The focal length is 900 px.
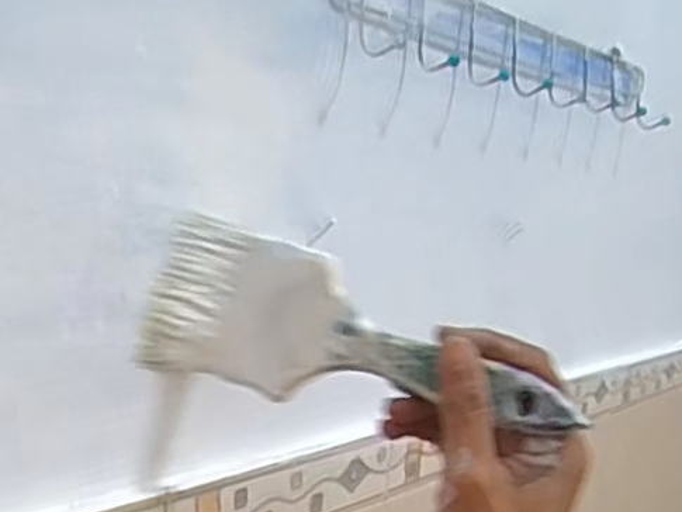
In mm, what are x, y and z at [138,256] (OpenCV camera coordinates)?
(-95, 0, 415)

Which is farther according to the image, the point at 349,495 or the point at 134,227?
the point at 349,495

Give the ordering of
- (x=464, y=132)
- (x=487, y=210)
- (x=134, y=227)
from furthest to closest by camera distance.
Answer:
(x=487, y=210)
(x=464, y=132)
(x=134, y=227)

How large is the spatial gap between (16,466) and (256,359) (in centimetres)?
11.7

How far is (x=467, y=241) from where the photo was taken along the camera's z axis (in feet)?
2.26

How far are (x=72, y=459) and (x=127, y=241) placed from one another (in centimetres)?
10.2

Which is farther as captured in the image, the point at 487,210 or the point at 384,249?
the point at 487,210

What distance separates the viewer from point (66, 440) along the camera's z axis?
1.298 ft

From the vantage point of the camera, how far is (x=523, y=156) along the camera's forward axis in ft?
2.29

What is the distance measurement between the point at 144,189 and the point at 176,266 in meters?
0.04

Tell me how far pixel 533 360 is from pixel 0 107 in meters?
0.24

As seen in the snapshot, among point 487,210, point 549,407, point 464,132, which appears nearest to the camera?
point 549,407

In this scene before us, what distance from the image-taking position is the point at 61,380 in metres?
0.39

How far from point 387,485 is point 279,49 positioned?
29.1cm

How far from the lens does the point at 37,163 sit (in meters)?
0.36

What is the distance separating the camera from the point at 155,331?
1.394ft

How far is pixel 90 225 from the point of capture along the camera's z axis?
39.1cm

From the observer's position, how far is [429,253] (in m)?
0.64

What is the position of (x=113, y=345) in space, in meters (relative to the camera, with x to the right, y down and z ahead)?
(-0.106, 0.042, 0.412)

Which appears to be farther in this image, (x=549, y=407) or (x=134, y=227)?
(x=134, y=227)

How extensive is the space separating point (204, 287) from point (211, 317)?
0.048 ft

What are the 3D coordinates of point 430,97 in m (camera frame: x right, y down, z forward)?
(0.057, -0.101, 0.576)

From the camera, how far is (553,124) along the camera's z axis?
2.306 feet
